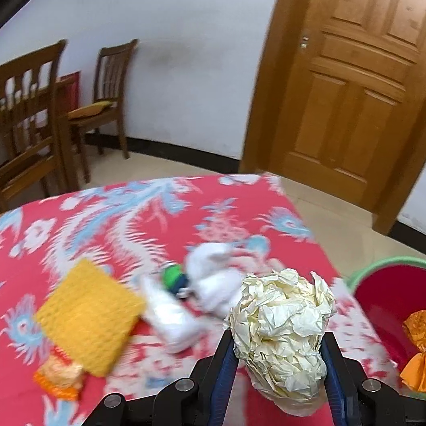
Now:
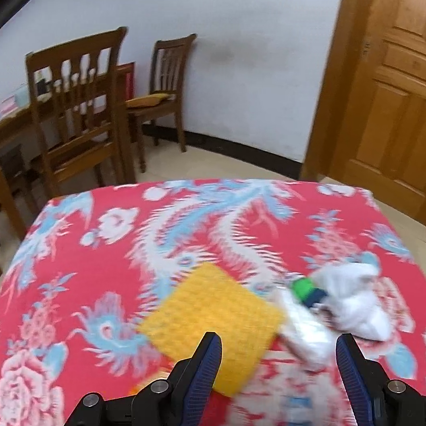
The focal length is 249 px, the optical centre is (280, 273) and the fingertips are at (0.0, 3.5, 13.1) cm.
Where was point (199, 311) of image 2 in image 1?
[75, 302]
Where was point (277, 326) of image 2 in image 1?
[139, 311]
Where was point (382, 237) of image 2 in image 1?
[279, 220]
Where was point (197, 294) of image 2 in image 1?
[73, 287]
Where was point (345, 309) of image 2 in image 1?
[203, 290]
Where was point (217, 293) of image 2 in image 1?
[89, 285]
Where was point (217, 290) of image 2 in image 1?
[89, 282]
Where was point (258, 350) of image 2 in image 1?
[120, 333]
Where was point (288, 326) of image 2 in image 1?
[149, 311]
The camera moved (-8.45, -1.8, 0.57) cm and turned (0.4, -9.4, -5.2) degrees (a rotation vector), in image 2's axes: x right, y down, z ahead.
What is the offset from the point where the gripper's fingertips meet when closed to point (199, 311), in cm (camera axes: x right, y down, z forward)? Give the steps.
Match in image 1: (75, 302)
Lens distortion: too large to triangulate
Estimated depth ≈ 17.0 cm
Right of the camera ≈ -5.8 cm
Down from the camera ≈ 2.7 cm
Offset = (right, down, depth) − fingertips = (-5.8, 2.7, 17.0) − (0.0, 3.5, 13.1) = (-5.8, -0.8, 3.9) cm
If I closed now, would that point be between the fingertips? no
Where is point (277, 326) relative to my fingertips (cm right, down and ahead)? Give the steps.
Match in image 1: (139, 311)
Lens distortion: too large to triangulate
Estimated depth ≈ 18.6 cm
Right of the camera = (x − centre x) × depth / focal length = (277 − 280) × 18.6 / 249 = -0.2 cm
Down from the camera = (y − centre y) × depth / focal length = (326 − 273) × 18.6 / 249 = 4.0 cm
Offset = (right, down, depth) − fingertips = (-0.2, 4.0, 18.6) − (0.0, 3.5, 13.1) = (-0.2, 0.5, 5.5) cm
If I closed now, would that point be between the fingertips? no
